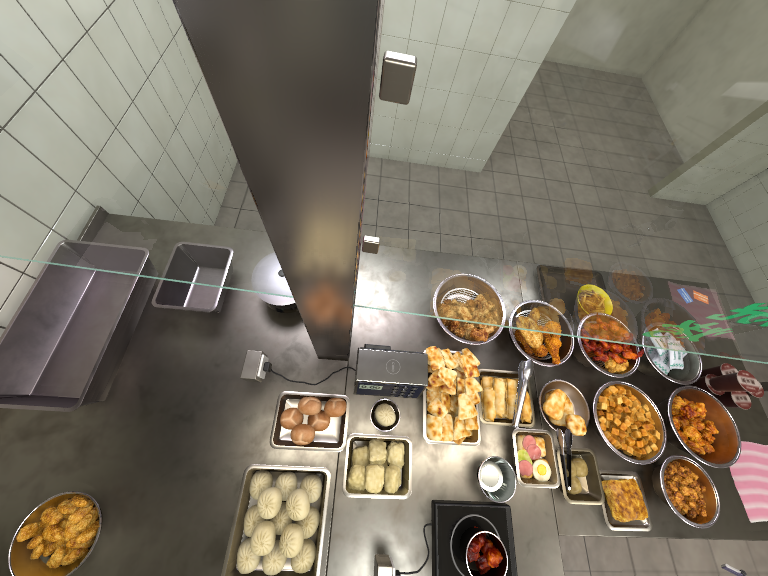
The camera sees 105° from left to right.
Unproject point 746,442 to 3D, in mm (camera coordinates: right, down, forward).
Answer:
(1674, 713, 1353)

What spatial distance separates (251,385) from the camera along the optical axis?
3.900 ft

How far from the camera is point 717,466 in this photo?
3.838 ft

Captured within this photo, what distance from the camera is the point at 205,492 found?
3.382ft

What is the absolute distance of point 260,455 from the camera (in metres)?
1.096

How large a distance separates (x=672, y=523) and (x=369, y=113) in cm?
185.5

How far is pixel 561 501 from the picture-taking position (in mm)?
1160

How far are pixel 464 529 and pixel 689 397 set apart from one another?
3.965 ft

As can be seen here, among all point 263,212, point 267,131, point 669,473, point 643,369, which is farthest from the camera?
point 643,369

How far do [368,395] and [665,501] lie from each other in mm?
1252

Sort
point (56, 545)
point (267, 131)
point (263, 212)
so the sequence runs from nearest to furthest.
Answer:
1. point (267, 131)
2. point (263, 212)
3. point (56, 545)

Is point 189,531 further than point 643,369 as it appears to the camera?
No

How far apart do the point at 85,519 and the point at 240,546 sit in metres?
0.493

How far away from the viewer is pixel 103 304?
48.84 inches

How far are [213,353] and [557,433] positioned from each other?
145.2 cm

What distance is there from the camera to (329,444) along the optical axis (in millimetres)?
1126

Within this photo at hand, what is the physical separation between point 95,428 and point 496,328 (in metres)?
1.620

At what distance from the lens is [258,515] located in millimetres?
984

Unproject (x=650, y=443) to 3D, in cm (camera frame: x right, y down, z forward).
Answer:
(109.7, 64.0, 120.6)

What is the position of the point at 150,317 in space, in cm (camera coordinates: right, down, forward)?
(-99.3, 12.5, 124.6)

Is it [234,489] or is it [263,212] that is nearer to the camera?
[263,212]

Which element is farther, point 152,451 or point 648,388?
point 648,388

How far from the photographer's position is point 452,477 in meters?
1.146
